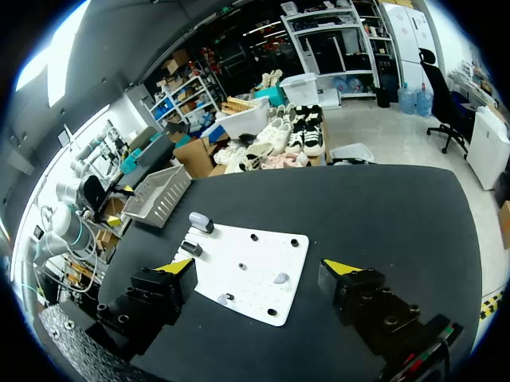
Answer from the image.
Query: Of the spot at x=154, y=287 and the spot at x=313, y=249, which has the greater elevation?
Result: The spot at x=154, y=287.
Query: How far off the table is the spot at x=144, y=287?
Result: About 0.221 m.
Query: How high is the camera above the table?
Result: About 0.266 m.
